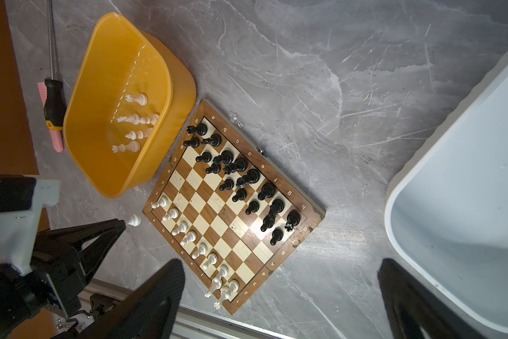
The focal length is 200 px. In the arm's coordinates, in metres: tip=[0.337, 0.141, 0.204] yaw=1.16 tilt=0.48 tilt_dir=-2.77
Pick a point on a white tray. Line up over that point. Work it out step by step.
White tray: pixel (481, 197)
Spot straight below the gripper: (326, 174)
Error right in the image ≈ 0.166 m
Error up in the image ≈ -0.011 m
Image right, in the arm's axes = (cos(yaw), sin(yaw)) = (cos(1.16), sin(1.16)) = (0.399, 0.917)
Image up, in the arm's axes = (-sin(yaw), cos(yaw)) = (-0.917, 0.399)
Move = error right × image right + error up × image up = 0.166 × (0.399, 0.917) + (-0.011) × (-0.917, 0.399) = (0.076, 0.148) m
Target = tip + move = (0.337, 0.141) + (0.076, 0.148) = (0.413, 0.289) m
Distance to move = √(0.076² + 0.148²) = 0.166 m
Lined up to begin with (within 0.02 m)? 0.166 ≥ 0.02, so no
